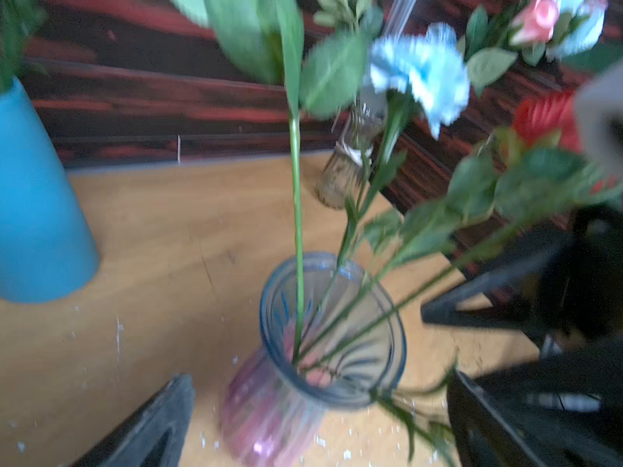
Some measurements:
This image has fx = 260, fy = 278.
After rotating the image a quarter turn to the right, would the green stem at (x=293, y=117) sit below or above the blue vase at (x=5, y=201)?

Below

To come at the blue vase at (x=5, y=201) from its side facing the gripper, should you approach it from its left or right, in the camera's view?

Right

